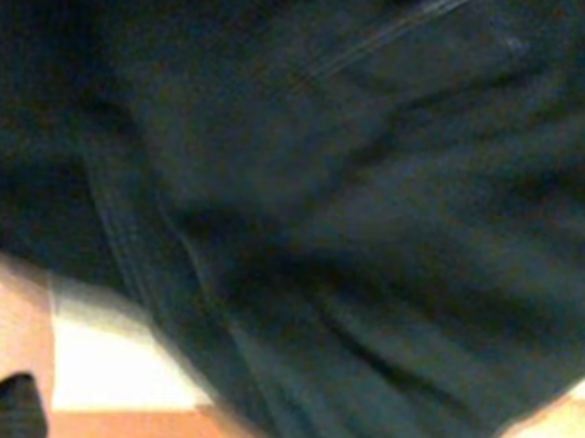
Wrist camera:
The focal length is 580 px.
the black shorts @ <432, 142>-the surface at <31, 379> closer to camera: the surface at <31, 379>
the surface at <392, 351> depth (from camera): 10.9 inches
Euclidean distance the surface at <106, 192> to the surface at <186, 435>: 5.1 inches
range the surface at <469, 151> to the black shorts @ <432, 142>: 0.7 inches
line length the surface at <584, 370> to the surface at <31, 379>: 10.4 inches
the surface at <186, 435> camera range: 12.0 inches
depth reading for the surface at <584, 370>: 10.9 inches
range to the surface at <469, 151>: 10.7 inches
